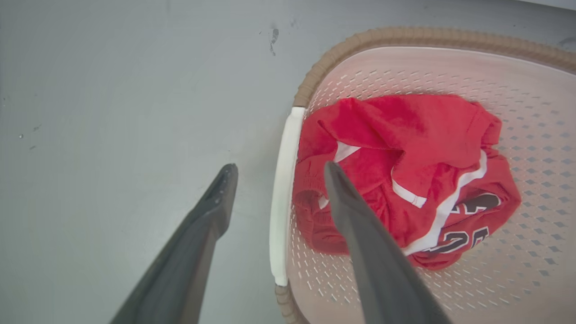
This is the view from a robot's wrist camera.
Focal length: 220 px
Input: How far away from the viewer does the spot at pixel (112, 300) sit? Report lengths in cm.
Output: 34.4 centimeters
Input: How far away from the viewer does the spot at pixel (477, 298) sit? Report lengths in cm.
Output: 23.2 centimeters
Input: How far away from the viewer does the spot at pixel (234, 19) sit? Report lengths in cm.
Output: 32.1 centimeters
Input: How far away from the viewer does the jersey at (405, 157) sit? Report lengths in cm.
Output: 23.0 centimeters
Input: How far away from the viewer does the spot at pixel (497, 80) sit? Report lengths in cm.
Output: 18.3 centimeters
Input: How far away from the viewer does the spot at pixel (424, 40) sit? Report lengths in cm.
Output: 15.8 centimeters
